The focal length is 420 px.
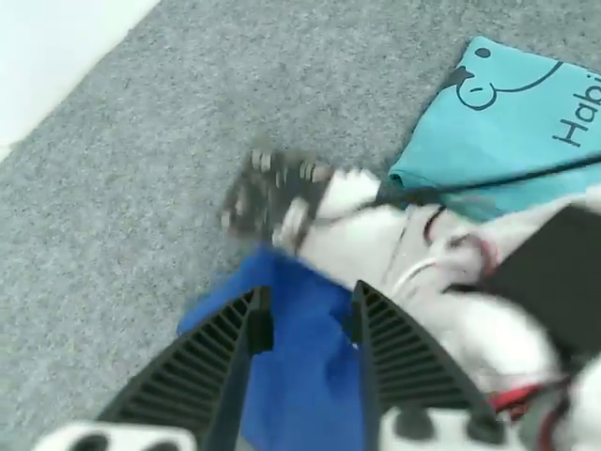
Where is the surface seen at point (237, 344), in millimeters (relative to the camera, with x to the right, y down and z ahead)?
(-15, 29, 105)

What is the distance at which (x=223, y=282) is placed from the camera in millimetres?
299

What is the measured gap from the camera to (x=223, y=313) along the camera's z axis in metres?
0.116

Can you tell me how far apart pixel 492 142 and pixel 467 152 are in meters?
0.023

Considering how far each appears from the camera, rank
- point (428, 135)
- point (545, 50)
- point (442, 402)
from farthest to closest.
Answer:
point (545, 50), point (428, 135), point (442, 402)

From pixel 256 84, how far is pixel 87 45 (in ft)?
0.512

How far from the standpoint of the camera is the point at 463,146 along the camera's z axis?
0.922 ft

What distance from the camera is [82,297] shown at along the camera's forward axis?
12.10 inches

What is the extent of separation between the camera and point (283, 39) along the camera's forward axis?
14.53 inches

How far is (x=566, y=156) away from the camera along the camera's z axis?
0.281m

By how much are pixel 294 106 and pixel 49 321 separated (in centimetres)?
24.4

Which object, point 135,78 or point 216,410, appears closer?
point 216,410

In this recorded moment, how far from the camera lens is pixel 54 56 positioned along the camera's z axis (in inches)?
14.00

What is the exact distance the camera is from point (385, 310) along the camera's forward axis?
11.5 centimetres

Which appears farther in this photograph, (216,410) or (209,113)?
(209,113)

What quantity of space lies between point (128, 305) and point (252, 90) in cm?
19.5

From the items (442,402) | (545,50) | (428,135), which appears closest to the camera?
(442,402)

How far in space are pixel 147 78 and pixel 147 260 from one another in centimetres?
16.6

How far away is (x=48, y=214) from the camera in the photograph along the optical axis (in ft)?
1.098

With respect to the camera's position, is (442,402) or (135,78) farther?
(135,78)

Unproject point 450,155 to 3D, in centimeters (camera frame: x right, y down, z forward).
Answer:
(9.8, -4.6, 27.6)

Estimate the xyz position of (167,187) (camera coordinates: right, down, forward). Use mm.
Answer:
(-102, -31, 331)
